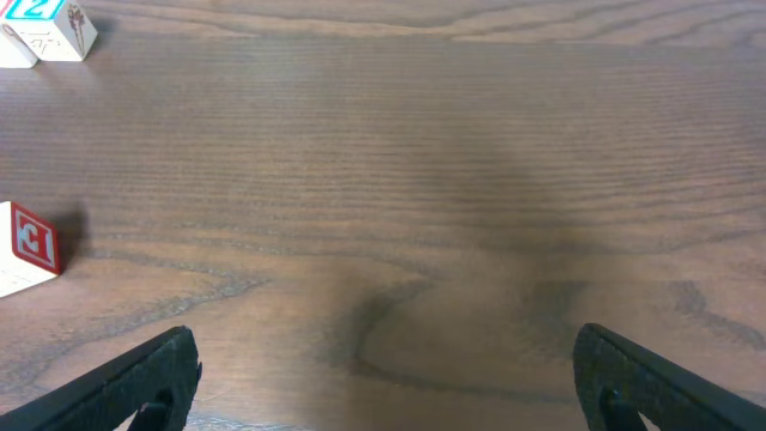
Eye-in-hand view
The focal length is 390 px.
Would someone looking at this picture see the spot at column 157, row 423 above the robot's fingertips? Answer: No
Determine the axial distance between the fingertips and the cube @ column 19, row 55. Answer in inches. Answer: 7.6 in
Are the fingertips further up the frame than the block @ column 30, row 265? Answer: No
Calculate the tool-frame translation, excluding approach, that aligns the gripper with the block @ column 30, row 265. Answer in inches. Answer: 6.2 in to the left and 0.9 in down
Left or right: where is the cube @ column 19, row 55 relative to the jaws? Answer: Left
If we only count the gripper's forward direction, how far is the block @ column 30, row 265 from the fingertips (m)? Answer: 0.075 m
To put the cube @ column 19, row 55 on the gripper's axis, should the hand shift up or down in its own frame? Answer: Up
